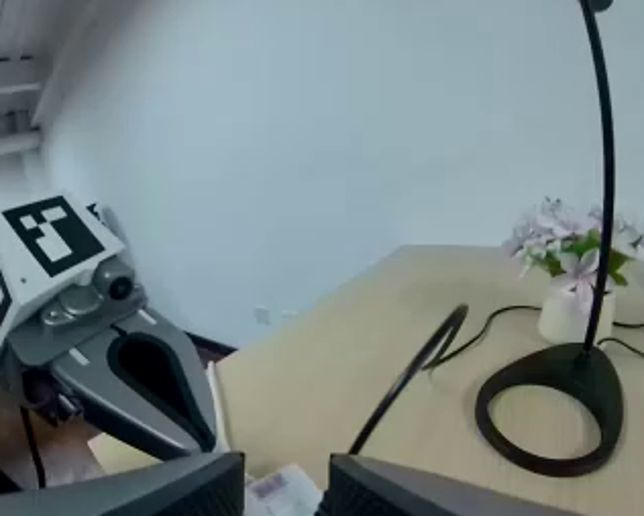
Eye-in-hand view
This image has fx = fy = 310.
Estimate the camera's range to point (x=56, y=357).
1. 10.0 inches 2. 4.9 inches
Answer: 2.
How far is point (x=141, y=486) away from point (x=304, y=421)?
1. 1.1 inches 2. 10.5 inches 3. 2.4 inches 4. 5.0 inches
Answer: 2.
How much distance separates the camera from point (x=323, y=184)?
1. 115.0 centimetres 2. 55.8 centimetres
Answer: 1.
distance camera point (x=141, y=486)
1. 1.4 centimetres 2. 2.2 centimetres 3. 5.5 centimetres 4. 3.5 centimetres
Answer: 3.
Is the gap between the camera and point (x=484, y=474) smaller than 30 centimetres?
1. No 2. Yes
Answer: 2.
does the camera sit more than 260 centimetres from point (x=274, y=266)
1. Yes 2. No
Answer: 2.
